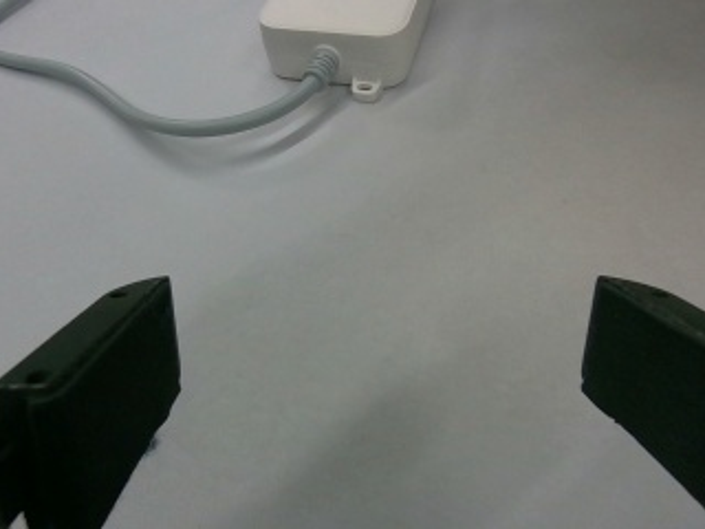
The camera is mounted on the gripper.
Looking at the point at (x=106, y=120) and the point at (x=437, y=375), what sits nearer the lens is the point at (x=437, y=375).
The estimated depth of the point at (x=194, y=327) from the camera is 170mm.
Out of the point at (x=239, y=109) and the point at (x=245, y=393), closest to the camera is the point at (x=245, y=393).
